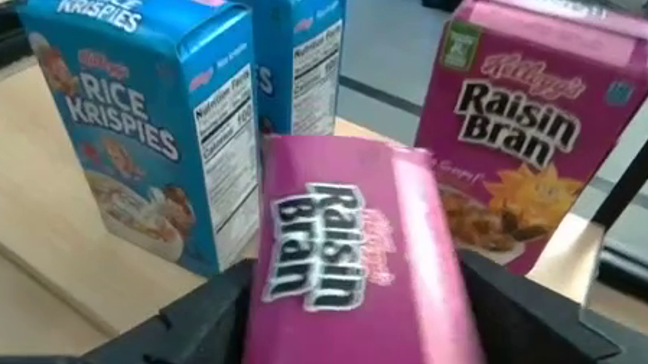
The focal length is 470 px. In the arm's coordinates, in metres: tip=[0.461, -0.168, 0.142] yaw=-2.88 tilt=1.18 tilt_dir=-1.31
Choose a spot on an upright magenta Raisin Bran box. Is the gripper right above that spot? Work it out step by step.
Upright magenta Raisin Bran box: pixel (536, 123)
Going straight down, the gripper lands at: (356, 268)
Error right in the image ≈ 0.072 m
Error up in the image ≈ 0.074 m
Image right, in the arm's axes = (cos(yaw), sin(yaw)) = (cos(-2.88), sin(-2.88)) = (-0.966, -0.259)
Image up, in the arm's axes = (-sin(yaw), cos(yaw)) = (0.259, -0.966)
Move = error right * image right + error up * image up = 0.072 * (-0.966, -0.259) + 0.074 * (0.259, -0.966) = (-0.050, -0.090) m
New position = tip + move = (0.461, -0.168) + (-0.050, -0.090) = (0.411, -0.258) m
Length of the move = sqrt((-0.050)^2 + (-0.090)^2) = 0.103 m
Lined up (within 0.02 m)? 0.103 >= 0.02, so no
